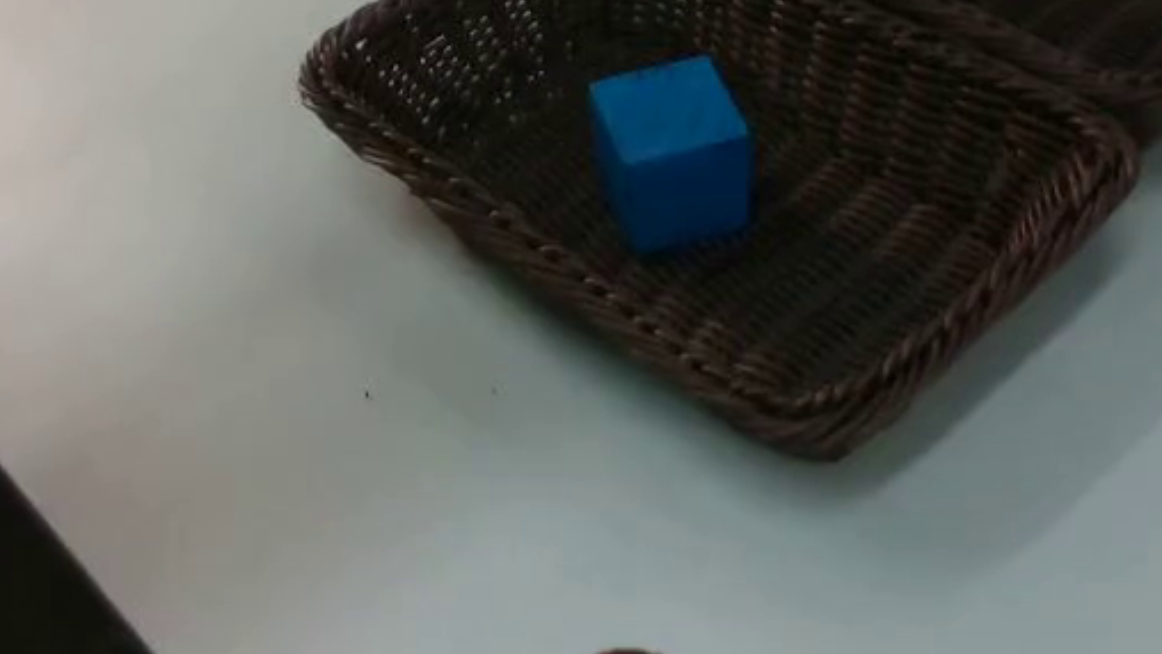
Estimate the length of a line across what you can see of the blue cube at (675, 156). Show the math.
Real size: about 6.8 cm
Opposite edges: (654, 68), (697, 241)
Size in the image = sqrt((697 - 654)^2 + (241 - 68)^2) = 178 px
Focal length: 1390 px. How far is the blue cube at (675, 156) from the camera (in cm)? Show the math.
Distance = focal length * real size / size in the image = 1390 * 6.8 / 178 = 53.1 cm
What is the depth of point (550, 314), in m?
0.54
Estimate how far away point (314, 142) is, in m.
0.62
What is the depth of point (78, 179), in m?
0.61
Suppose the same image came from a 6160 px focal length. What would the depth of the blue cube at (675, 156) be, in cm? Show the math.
Distance = focal length * real size / size in the image = 6160 * 6.8 / 178 = 235.3 cm
